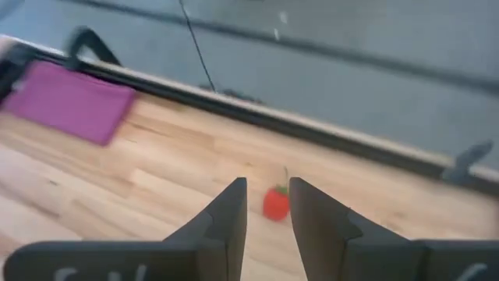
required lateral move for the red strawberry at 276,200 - Right.
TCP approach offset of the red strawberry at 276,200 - 7.5 inches.
